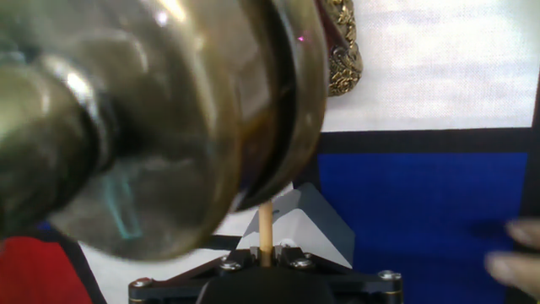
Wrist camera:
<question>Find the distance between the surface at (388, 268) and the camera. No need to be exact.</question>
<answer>37 centimeters.</answer>
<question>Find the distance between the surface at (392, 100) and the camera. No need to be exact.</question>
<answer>29 centimeters.</answer>
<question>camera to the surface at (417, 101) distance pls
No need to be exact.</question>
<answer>29 centimeters.</answer>
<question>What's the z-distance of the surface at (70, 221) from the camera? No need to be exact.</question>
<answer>6 centimeters.</answer>
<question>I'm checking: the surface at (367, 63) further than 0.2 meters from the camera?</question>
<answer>Yes.</answer>
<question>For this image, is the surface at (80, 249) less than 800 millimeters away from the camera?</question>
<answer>Yes.</answer>
